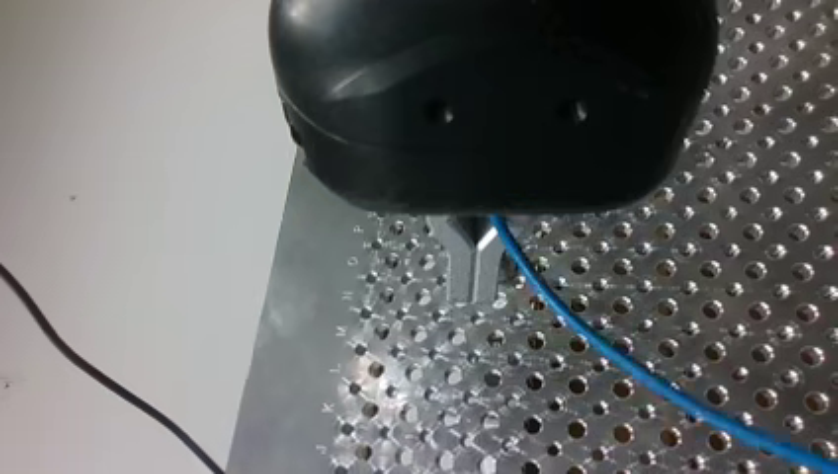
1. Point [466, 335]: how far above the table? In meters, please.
0.000
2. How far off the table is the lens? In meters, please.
0.296
